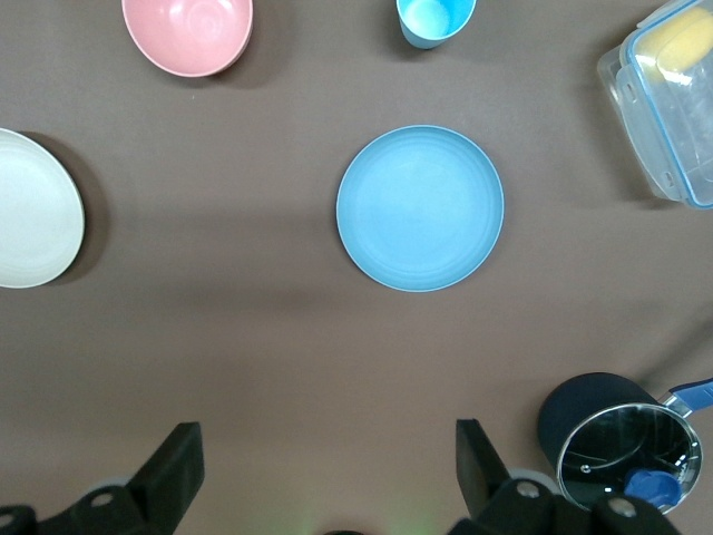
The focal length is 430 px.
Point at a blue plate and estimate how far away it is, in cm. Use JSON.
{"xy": [420, 208], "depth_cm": 53.7}
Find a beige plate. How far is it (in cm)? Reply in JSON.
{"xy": [33, 208], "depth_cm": 53.6}
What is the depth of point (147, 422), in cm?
62.2
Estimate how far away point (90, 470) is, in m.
0.645
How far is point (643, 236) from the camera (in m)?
0.538
